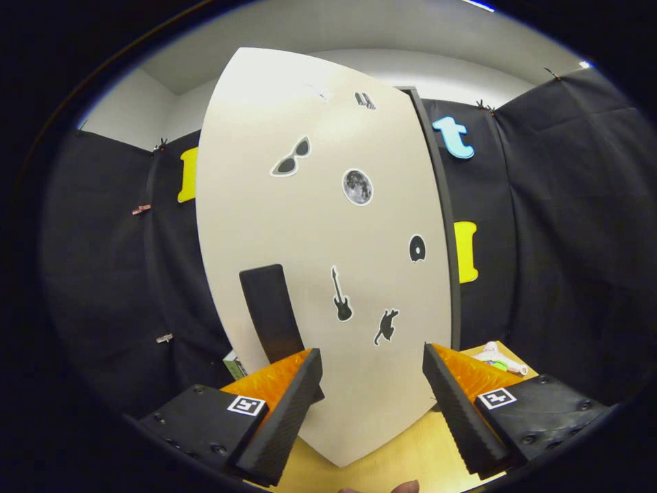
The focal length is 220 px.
Ranking the dark strip @ (447, 207) and the point at (484, 381) by distance from the camera, which comes out farther?
dark strip @ (447, 207)
If I'm looking through this camera, how far away is the point at (538, 181)? In inches, please. Number only.
25.0
Say the depth of the point at (443, 182). In inches, please. Number only.
13.4
which one is more distant the point at (443, 92) or the point at (531, 195)
point at (443, 92)
Estimate how far from the lens the point at (426, 132) is. In inches, please. Number only.
13.2
does the point at (211, 378) sit further than 20 inches away from the lens
Yes.
How distant is the dark strip @ (447, 207) from the point at (484, 381)? In inches, please. Number only.
13.4
